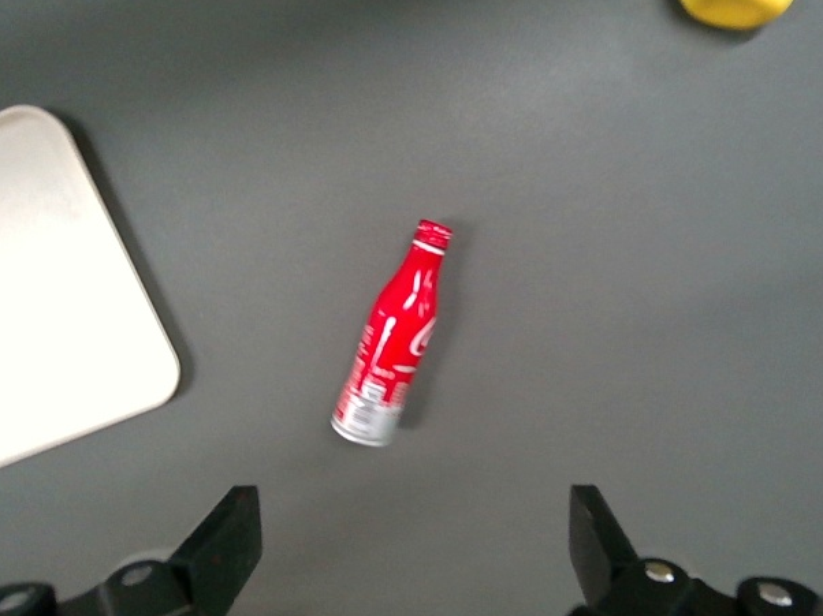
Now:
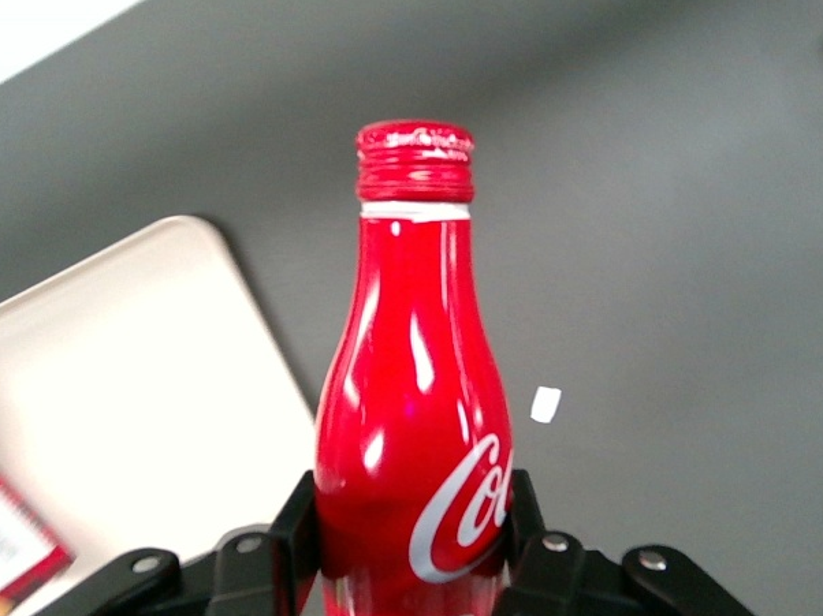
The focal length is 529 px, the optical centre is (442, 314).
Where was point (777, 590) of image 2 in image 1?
hidden
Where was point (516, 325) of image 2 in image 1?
[358, 241]
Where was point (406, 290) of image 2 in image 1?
moved
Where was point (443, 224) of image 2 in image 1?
moved
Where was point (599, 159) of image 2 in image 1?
[444, 84]
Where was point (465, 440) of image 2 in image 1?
moved
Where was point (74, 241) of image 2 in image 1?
out of view
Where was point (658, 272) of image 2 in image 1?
[495, 199]
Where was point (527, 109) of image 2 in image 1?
[376, 31]
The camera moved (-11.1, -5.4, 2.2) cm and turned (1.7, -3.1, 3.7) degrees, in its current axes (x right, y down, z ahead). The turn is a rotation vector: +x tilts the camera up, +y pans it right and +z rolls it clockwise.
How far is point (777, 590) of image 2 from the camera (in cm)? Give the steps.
Match in image 1: hidden, so can't triangulate
Depth: about 45.5 cm
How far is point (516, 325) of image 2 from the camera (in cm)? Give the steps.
Match in image 1: (358, 241)
Lens distortion: small
Corrected for the turn = (358, 241) rotated by (-1.7, 3.1, -3.7) degrees = (383, 262)
Parallax in x = 383 - 516 = -133 px
Pixels from centre = 383 - 442 = -59 px
Depth = (focal length * move right - pixels from centre * move ahead) / parallax = (529 * (-11.1) - (-59) * 2.2) / (-133) = (-5871.9 - (-129.8)) / (-133) = -5742.1 / (-133) = 43.2 cm
